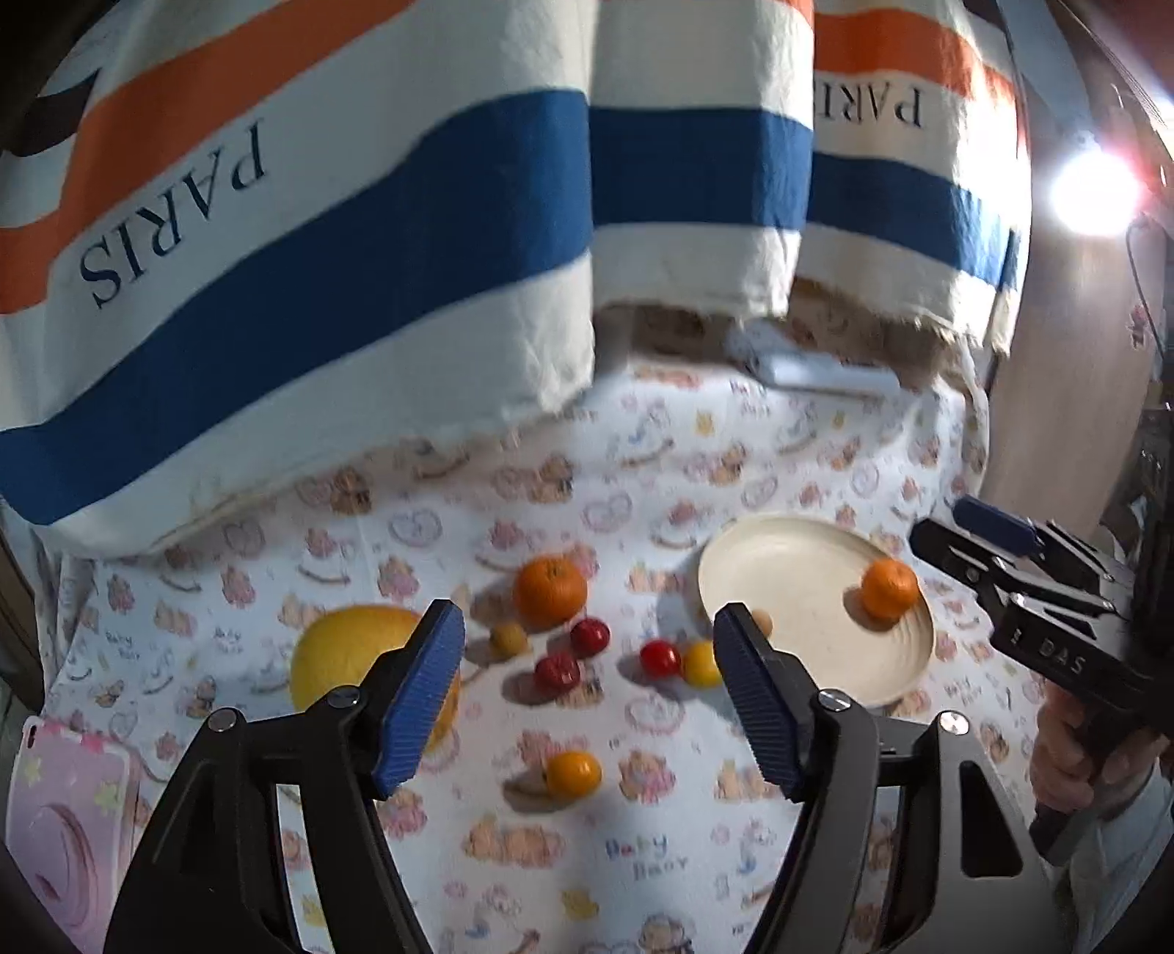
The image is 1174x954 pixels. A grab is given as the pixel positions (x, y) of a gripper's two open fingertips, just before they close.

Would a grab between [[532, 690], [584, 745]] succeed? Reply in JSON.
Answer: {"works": false, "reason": "finger_hits_object"}

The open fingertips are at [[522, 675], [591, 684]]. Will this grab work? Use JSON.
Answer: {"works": true}

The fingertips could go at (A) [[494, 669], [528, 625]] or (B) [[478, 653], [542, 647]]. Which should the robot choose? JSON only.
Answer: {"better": "B", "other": "blocked"}

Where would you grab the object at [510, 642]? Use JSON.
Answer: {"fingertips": [[467, 644], [554, 649]]}

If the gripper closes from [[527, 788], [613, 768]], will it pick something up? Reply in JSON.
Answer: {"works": true}

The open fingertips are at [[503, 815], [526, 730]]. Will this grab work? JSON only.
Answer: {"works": false, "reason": "misses"}

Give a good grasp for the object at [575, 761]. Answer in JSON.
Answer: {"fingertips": [[571, 746], [572, 820]]}

